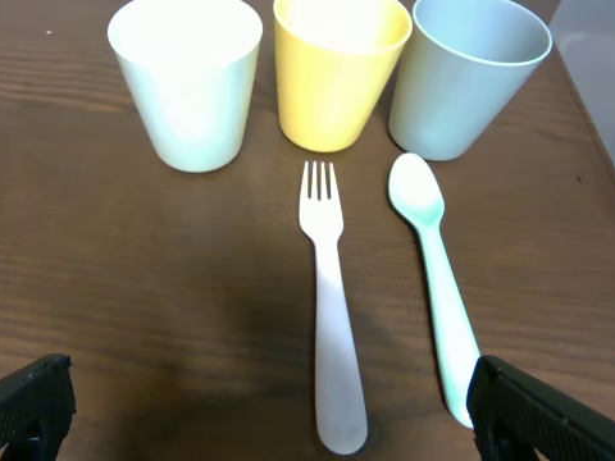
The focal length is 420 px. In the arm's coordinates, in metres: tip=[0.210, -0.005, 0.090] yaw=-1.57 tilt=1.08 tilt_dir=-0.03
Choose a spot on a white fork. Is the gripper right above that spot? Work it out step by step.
White fork: pixel (337, 384)
Where the gripper would land: (247, 448)
Offset right in the picture ≈ 0.040 m
Offset up in the picture ≈ 0.027 m
Picture right, in the arm's axes = (cos(yaw), sin(yaw)) = (cos(-1.57), sin(-1.57)) = (0.001, -1.000)
Picture up, in the arm's axes = (-sin(yaw), cos(yaw)) = (1.000, 0.001)
Move = offset right × picture right + offset up × picture up = 0.040 × (0.001, -1.000) + 0.027 × (1.000, 0.001) = (0.027, -0.040) m
Target = tip + move = (0.210, -0.005) + (0.027, -0.040) = (0.237, -0.045) m
Length of the move = √(0.027² + (-0.040)²) = 0.048 m
Lined up (within 0.02 m)? 0.048 ≥ 0.02, so no
